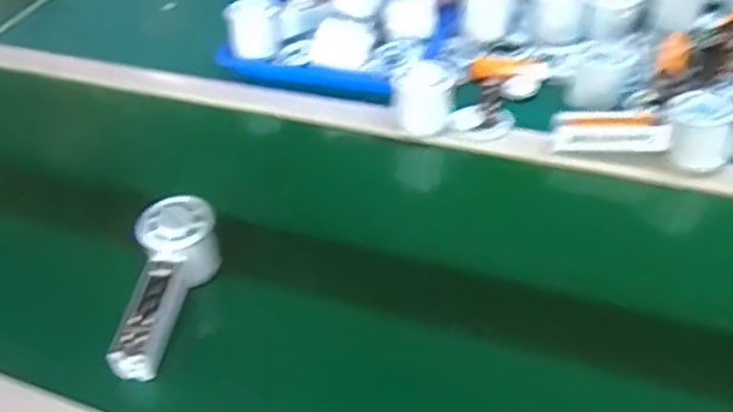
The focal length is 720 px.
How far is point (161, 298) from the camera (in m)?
0.557
